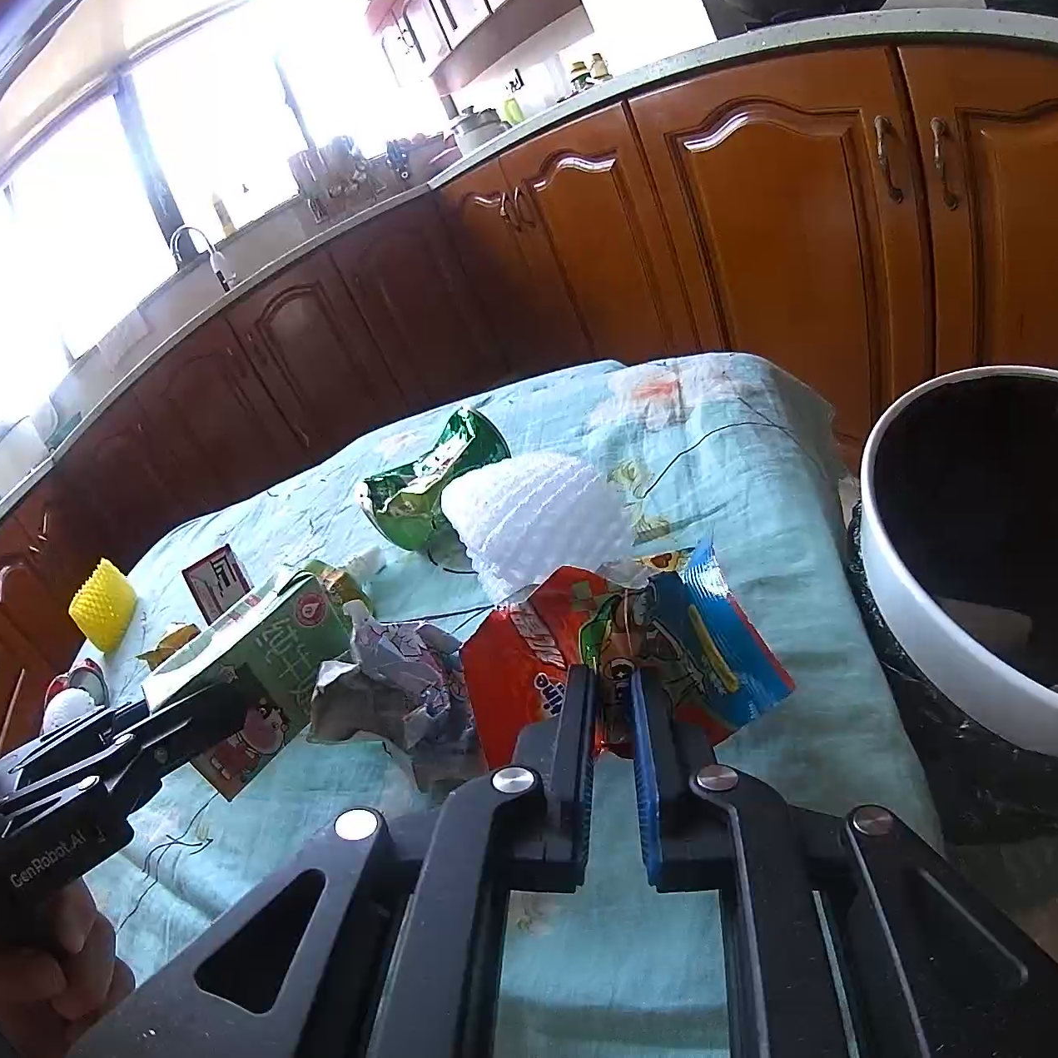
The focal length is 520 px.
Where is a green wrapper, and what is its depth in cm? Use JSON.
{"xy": [398, 499], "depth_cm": 26.5}
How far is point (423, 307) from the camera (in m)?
1.349
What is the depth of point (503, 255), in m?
1.171
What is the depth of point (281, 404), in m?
1.214
